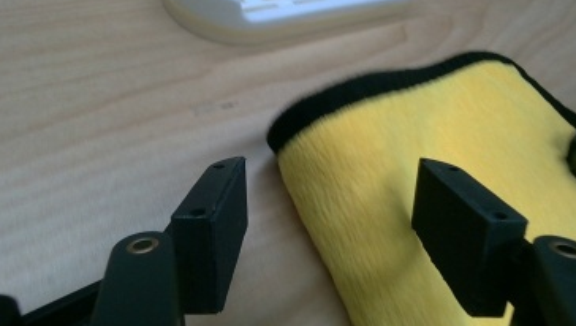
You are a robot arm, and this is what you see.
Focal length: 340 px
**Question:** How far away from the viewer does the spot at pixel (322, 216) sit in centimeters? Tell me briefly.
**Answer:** Relative to the camera, the spot at pixel (322, 216) sits at a depth of 11.5 centimetres.

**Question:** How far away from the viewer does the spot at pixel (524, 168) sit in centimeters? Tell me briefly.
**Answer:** Relative to the camera, the spot at pixel (524, 168) sits at a depth of 15.9 centimetres.

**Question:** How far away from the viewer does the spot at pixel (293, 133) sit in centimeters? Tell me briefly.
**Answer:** Relative to the camera, the spot at pixel (293, 133) sits at a depth of 10.9 centimetres.

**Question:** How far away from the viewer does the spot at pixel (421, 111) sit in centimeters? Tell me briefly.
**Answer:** Relative to the camera, the spot at pixel (421, 111) sits at a depth of 14.9 centimetres.

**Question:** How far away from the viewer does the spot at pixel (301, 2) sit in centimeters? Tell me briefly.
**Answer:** Relative to the camera, the spot at pixel (301, 2) sits at a depth of 18.1 centimetres.

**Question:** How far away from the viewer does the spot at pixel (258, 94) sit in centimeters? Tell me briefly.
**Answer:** Relative to the camera, the spot at pixel (258, 94) sits at a depth of 15.5 centimetres.

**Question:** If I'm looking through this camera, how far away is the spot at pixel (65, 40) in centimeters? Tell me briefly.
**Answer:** The spot at pixel (65, 40) sits 14.4 centimetres from the camera.

